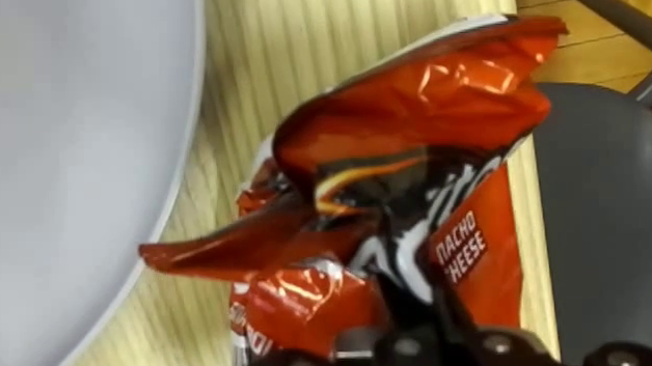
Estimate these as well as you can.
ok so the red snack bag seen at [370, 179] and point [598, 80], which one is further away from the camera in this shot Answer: point [598, 80]
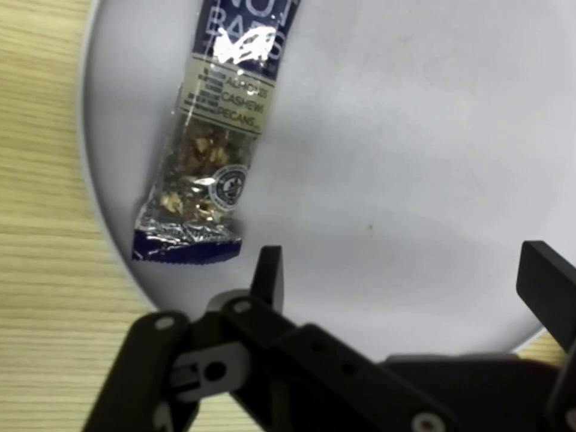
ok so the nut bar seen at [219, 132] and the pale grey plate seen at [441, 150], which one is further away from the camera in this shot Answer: the pale grey plate
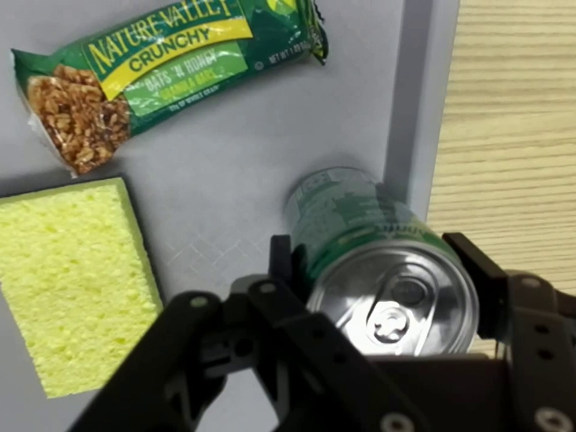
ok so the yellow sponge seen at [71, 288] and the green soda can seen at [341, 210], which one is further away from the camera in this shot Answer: the yellow sponge
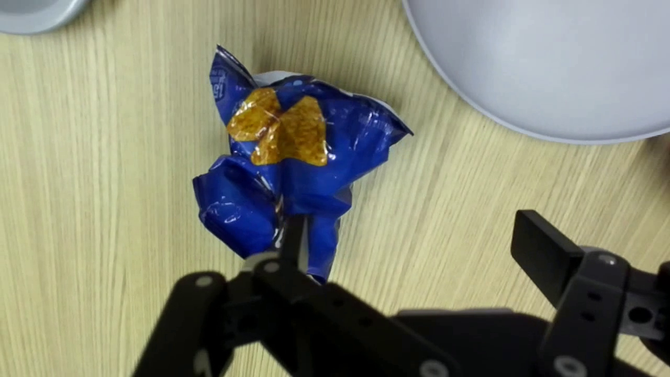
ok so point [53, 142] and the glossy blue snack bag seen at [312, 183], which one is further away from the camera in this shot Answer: point [53, 142]
